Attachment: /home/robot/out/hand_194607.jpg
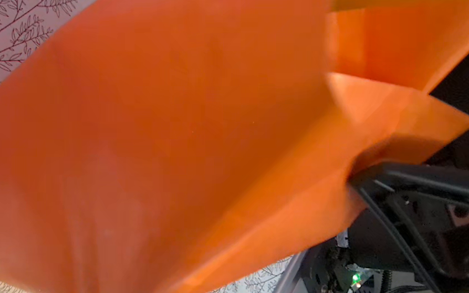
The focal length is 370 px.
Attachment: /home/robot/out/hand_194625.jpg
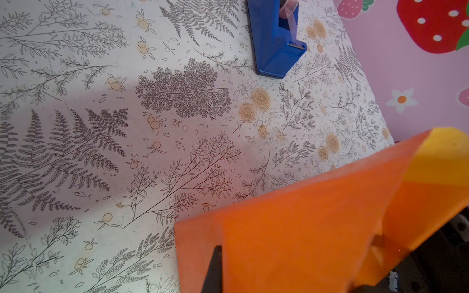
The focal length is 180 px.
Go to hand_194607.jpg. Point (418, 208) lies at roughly 176 millimetres from the camera.
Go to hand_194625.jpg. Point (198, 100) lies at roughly 254 millimetres from the camera.
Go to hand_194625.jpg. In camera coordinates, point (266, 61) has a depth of 298 millimetres.
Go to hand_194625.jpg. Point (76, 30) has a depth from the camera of 200 millimetres.
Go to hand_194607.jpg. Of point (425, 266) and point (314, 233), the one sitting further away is point (425, 266).
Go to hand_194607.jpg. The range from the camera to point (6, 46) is 199 millimetres.
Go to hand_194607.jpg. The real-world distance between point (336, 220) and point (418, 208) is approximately 33 millimetres.
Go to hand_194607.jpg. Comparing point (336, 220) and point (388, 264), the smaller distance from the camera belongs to point (336, 220).
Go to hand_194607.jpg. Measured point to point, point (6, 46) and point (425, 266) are 238 millimetres apart.
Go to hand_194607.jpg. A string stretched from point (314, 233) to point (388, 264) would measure 374 millimetres.
